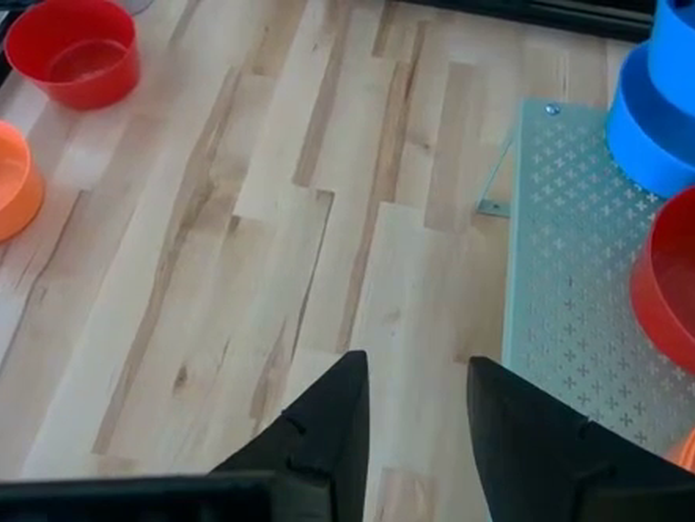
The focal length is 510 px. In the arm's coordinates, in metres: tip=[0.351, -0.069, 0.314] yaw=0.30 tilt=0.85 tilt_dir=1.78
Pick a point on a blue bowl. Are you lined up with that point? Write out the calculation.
Blue bowl: pixel (681, 150)
Where the gripper would land if lowered vertically: (351, 507)
Gap right in the picture ≈ 0.184 m
Gap up in the picture ≈ 0.183 m
Picture right, in the arm's axes = (cos(yaw), sin(yaw)) = (cos(0.30), sin(0.30)) = (0.955, 0.296)
Picture up, in the arm's axes = (-sin(yaw), cos(yaw)) = (-0.296, 0.955)
Move = gap right · picture right + gap up · picture up = 0.184 · (0.955, 0.296) + 0.183 · (-0.296, 0.955) = (0.122, 0.229) m
New position = tip + move = (0.351, -0.069) + (0.122, 0.229) = (0.473, 0.160) m
Length of the move = √(0.122² + 0.229²) = 0.259 m
Lined up (within 0.02 m)? 0.259 ≥ 0.02, so no
